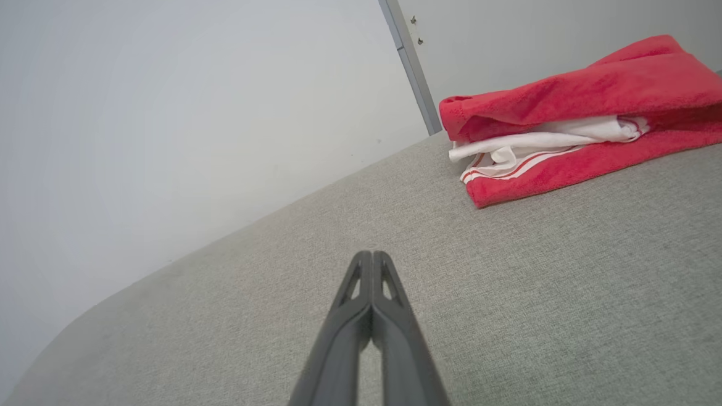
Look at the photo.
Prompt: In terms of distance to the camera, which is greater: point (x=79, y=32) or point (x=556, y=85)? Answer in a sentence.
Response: Given point (x=79, y=32) and point (x=556, y=85), the farther one from the lens is point (x=79, y=32).

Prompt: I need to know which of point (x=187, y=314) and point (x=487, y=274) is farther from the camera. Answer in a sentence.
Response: Looking at point (x=187, y=314) and point (x=487, y=274), the one further back is point (x=187, y=314).

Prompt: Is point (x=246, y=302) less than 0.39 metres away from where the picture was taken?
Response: yep

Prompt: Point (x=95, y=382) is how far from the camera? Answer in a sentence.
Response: The photo places point (x=95, y=382) at a depth of 0.317 metres.

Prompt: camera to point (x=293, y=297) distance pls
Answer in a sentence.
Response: The photo places point (x=293, y=297) at a depth of 0.270 metres.

